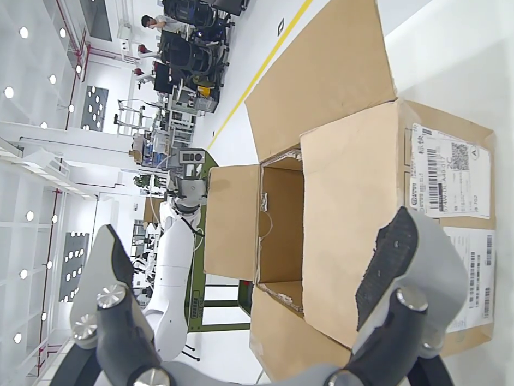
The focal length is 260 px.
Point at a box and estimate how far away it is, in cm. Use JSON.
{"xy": [293, 224], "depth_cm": 52.0}
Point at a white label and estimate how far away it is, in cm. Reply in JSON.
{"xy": [451, 170], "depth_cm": 23.5}
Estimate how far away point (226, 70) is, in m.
3.936
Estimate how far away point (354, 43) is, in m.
0.235
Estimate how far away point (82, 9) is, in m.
5.462
